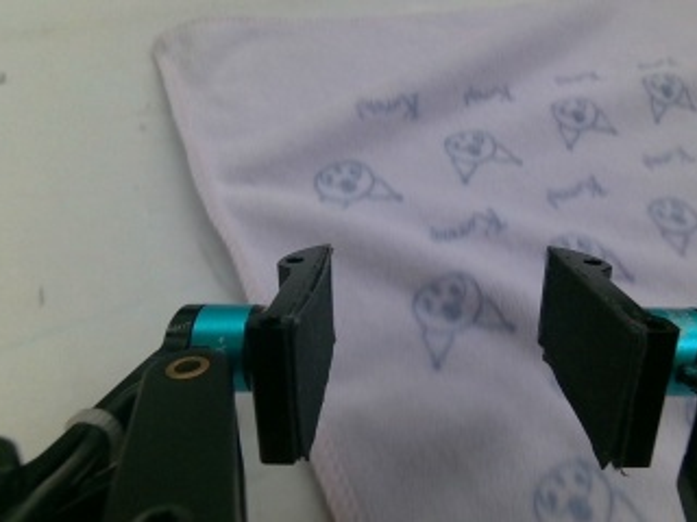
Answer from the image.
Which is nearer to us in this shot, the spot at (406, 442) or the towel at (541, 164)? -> The spot at (406, 442).
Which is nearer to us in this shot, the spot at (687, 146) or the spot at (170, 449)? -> The spot at (170, 449).
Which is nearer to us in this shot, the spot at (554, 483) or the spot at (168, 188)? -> The spot at (554, 483).
